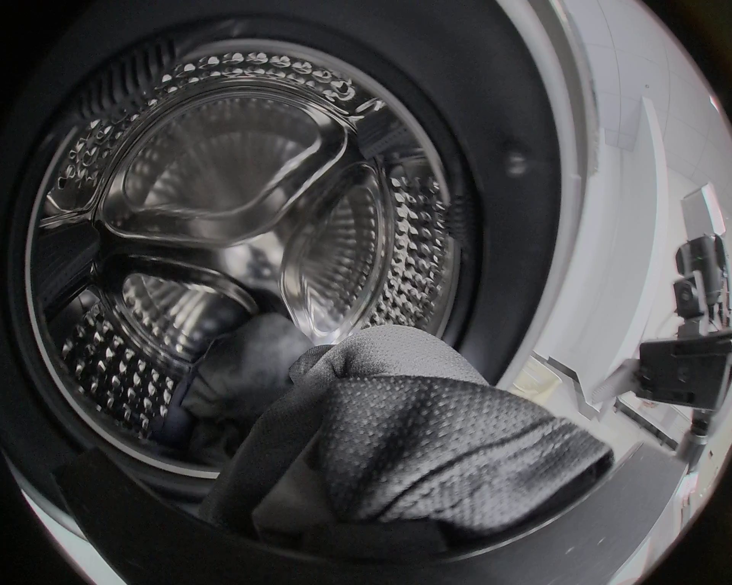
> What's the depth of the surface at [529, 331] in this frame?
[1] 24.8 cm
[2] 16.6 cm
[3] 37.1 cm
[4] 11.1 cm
4
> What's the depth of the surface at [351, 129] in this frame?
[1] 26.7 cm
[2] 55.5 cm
1
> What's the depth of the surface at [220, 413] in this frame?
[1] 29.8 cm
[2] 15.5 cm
2
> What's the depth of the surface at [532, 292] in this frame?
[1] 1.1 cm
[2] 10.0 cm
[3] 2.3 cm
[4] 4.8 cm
2
